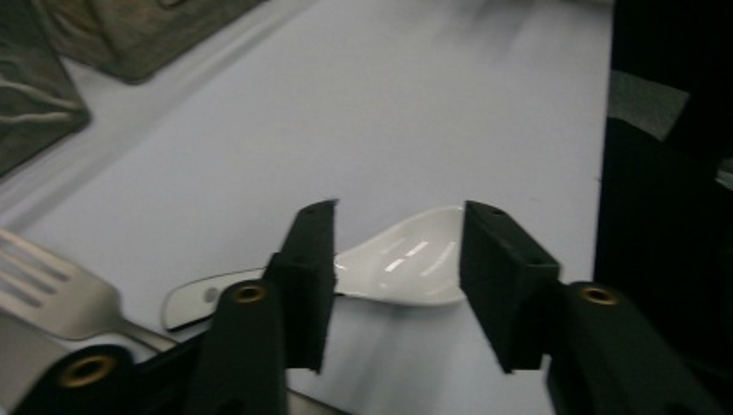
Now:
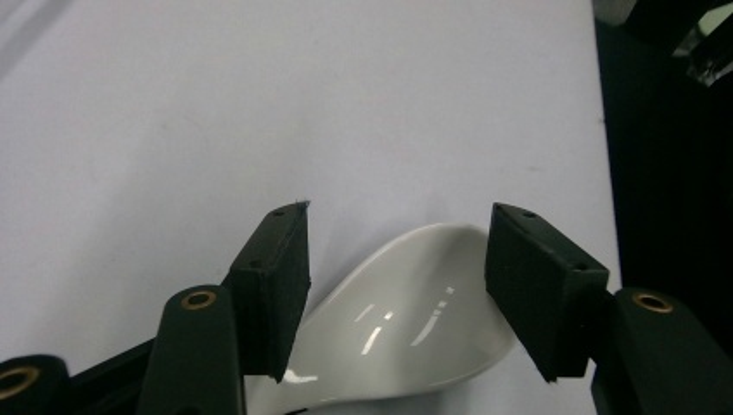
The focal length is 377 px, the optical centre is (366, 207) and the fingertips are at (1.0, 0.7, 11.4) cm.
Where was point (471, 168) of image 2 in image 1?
[485, 190]
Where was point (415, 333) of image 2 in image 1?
[424, 268]
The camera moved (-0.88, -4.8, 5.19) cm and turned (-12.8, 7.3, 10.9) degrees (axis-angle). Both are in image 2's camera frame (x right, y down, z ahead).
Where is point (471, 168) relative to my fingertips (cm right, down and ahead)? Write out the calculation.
Same point in image 1: (485, 190)
Lens distortion: small
Corrected for the turn = (485, 190) rotated by (12.8, -7.3, -10.9) degrees = (424, 87)
Disparity in y = 87 - 168 = -81 px
Pixels from centre = 87 - 207 = -120 px
Depth = (focal length * move down - pixels from centre * move ahead) / disparity = (377 * (-4.8) - (-120) * 5.19) / (-81) = (-1809.6 - (-622.8)) / (-81) = -1186.8 / (-81) = 14.7 cm
Right of the camera = (x - centre x) * depth / focal length = (471 - 366) * 14.7 / 377 = 4.1 cm
Down from the camera = (y - centre y) * depth / focal length = (168 - 207) * 14.7 / 377 = -1.5 cm
From the fingertips = (right, down, depth) - fingertips = (4.1, -1.5, 14.7) - (1.0, 0.7, 11.4) = (3.1, -2.2, 3.3) cm
If I closed now, would that point be between the fingertips? no
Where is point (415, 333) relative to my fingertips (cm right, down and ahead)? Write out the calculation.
Same point in image 1: (424, 268)
Lens distortion: small
Corrected for the turn = (424, 268) rotated by (12.8, -7.3, -10.9) degrees = (378, 176)
Disparity in y = 176 - 333 = -157 px
Pixels from centre = 176 - 207 = -31 px
Depth = (focal length * move down - pixels from centre * move ahead) / disparity = (377 * (-4.8) - (-31) * 5.19) / (-157) = (-1809.6 - (-160.89)) / (-157) = -1648.71 / (-157) = 10.5 cm
Right of the camera = (x - centre x) * depth / focal length = (415 - 366) * 10.5 / 377 = 1.4 cm
Down from the camera = (y - centre y) * depth / focal length = (333 - 207) * 10.5 / 377 = 3.5 cm
From the fingertips = (right, down, depth) - fingertips = (1.4, 3.5, 10.5) - (1.0, 0.7, 11.4) = (0.4, 2.8, -0.9) cm
If I closed now, would that point be between the fingertips? no
